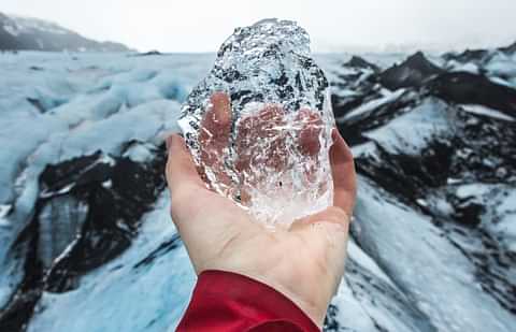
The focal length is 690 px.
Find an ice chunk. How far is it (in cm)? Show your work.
Pixel: (263, 123)
Edges: (255, 24), (274, 224)
Span in the image = √((274 - 255)² + (224 - 24)²) = 201 px
Actual span ≈ 11.5 cm
Depth = focal length · actual span / span in the image = 690 · 11.5 / 201 = 39.5 cm
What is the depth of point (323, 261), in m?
0.346
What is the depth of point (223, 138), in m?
0.384
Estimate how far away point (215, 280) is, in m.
0.310
